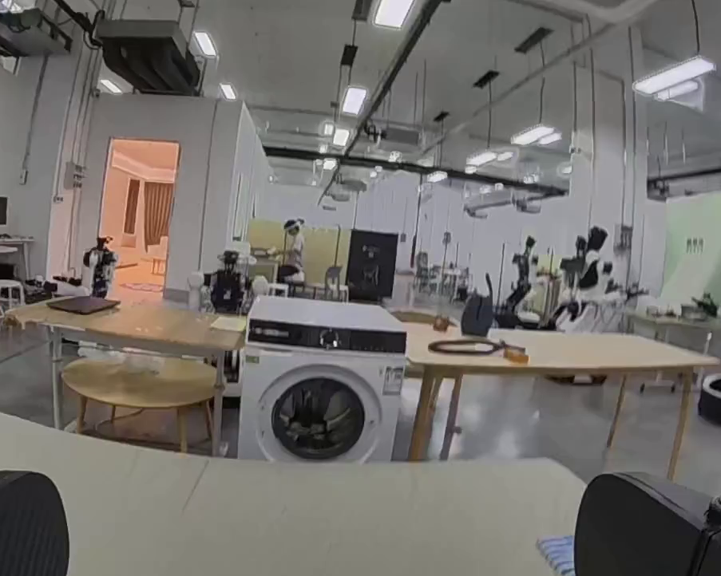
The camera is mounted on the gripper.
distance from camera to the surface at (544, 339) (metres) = 2.35
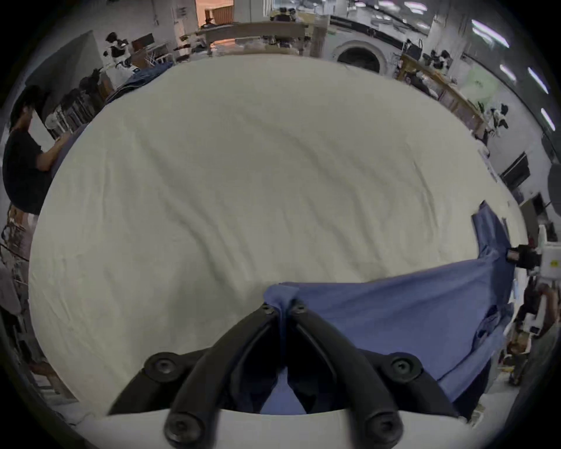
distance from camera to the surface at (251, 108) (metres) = 0.22
